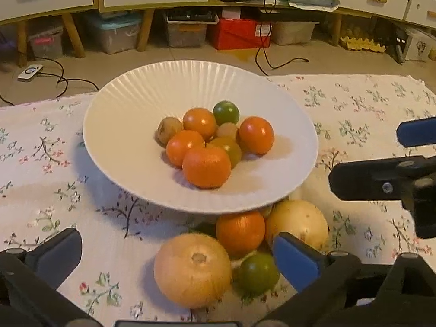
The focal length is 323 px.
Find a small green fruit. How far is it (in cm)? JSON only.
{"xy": [258, 273], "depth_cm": 20.2}
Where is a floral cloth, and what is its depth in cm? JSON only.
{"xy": [6, 175], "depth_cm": 27.1}
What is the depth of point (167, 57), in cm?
109.8
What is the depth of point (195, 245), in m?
0.197
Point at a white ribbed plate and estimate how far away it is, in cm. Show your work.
Pixel: (118, 132)
Endpoints: (82, 125), (317, 149)
Size in pixels = √((317 - 82)² + (149 - 125)²) = 236 px
True size ≈ 20.4 cm
Depth = focal length × true size / size in pixels = 323 × 20.4 / 236 = 27.9 cm
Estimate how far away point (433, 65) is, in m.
1.327
